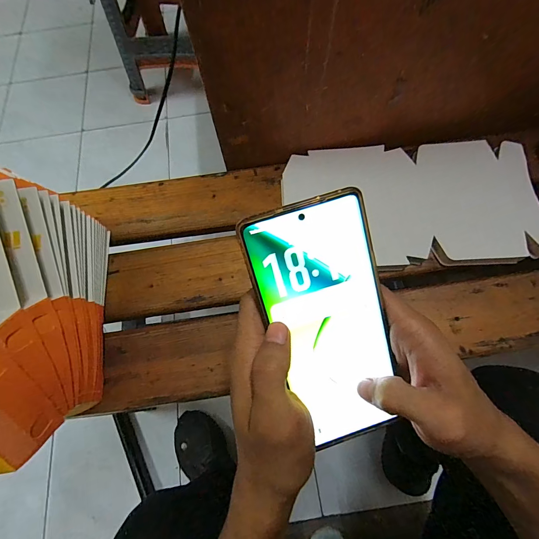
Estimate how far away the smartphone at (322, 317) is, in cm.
19.8
